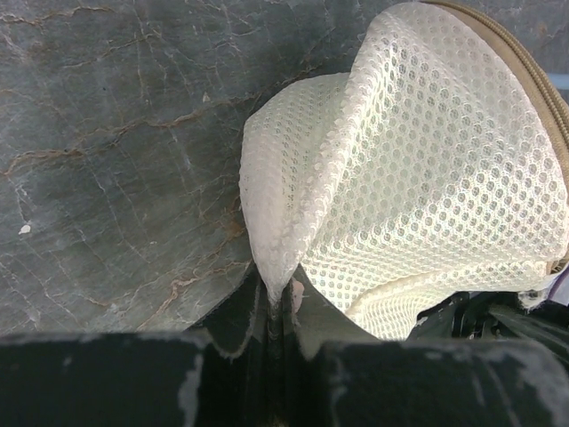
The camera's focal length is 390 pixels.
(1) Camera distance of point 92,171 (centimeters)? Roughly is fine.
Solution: Around 18 centimeters.
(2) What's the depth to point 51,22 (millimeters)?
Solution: Point 51,22 sits about 157 millimeters away.
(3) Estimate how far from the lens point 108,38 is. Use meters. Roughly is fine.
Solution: I'd say 0.17 meters.
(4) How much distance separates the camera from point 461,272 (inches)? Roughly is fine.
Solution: Maybe 6 inches.
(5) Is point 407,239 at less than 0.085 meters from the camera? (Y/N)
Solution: N.
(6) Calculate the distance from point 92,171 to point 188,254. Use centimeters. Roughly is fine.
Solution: About 7 centimeters apart.
